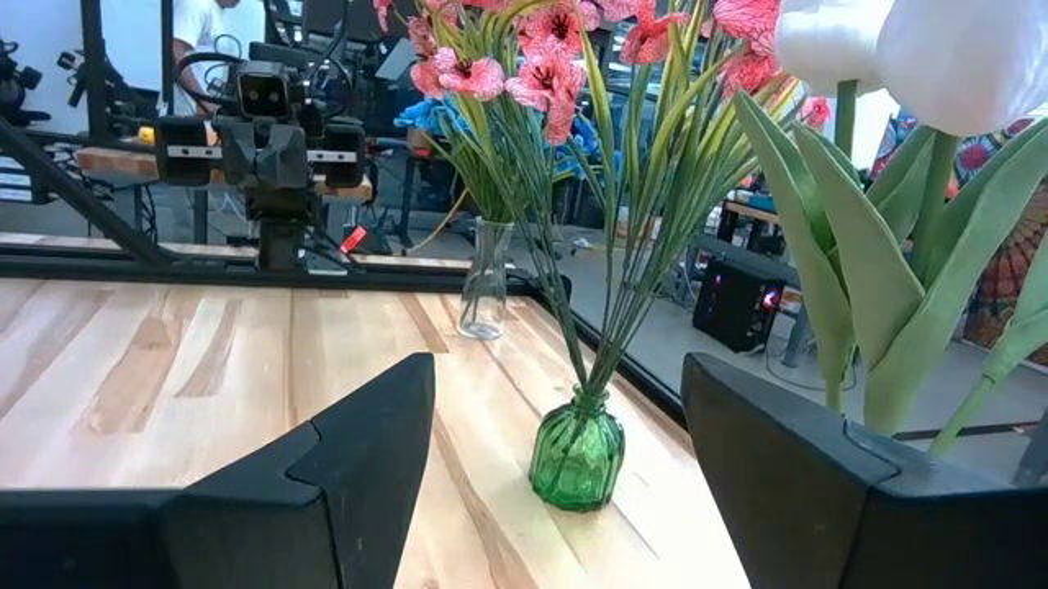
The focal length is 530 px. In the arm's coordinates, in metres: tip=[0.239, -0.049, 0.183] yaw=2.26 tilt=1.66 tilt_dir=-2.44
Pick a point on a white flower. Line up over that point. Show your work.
White flower: at (962, 48)
Spot straight below the gripper: below the image
Offset right in the image ≈ 0.058 m
Offset up in the image ≈ 0.005 m
Image right, in the arm's axes = (cos(yaw), sin(yaw)) = (cos(2.26), sin(2.26)) = (-0.636, 0.772)
Image up, in the arm's axes = (-sin(yaw), cos(yaw)) = (-0.772, -0.636)
Move = offset right × image right + offset up × image up = 0.058 × (-0.636, 0.772) + 0.005 × (-0.772, -0.636) = (-0.041, 0.042) m
Goal = tip + move = (0.239, -0.049) + (-0.041, 0.042) = (0.198, -0.007) m
Length of the move = √((-0.041)² + 0.042²) = 0.059 m
Lined up already (within 0.02 m)? 0.059 ≥ 0.02, so no
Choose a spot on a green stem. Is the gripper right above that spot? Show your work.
Green stem: at (849, 87)
Spot straight below the gripper: below the image
Offset right in the image ≈ 0.066 m
Offset up in the image ≈ 0.050 m
Image right, in the arm's axes = (cos(yaw), sin(yaw)) = (cos(2.26), sin(2.26)) = (-0.636, 0.772)
Image up, in the arm's axes = (-sin(yaw), cos(yaw)) = (-0.772, -0.636)
Move = offset right × image right + offset up × image up = 0.066 × (-0.636, 0.772) + 0.050 × (-0.772, -0.636) = (-0.081, 0.019) m
Goal = tip + move = (0.239, -0.049) + (-0.081, 0.019) = (0.158, -0.030) m
Length of the move = √((-0.081)² + 0.019²) = 0.083 m
Lined up (within 0.02 m)? 0.083 ≥ 0.02, so no
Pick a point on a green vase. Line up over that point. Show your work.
Green vase: at (580, 440)
Spot straight below the gripper: below the image
Offset right in the image ≈ 0.058 m
Offset up in the image ≈ 0.231 m
Image right, in the arm's axes = (cos(yaw), sin(yaw)) = (cos(2.26), sin(2.26)) = (-0.636, 0.772)
Image up, in the arm's axes = (-sin(yaw), cos(yaw)) = (-0.772, -0.636)
Move = offset right × image right + offset up × image up = 0.058 × (-0.636, 0.772) + 0.231 × (-0.772, -0.636) = (-0.215, -0.102) m
Goal = tip + move = (0.239, -0.049) + (-0.215, -0.102) = (0.024, -0.151) m
Length of the move = √((-0.215)² + (-0.102)²) = 0.238 m
Lined up already (within 0.02 m)? 0.238 ≥ 0.02, so no
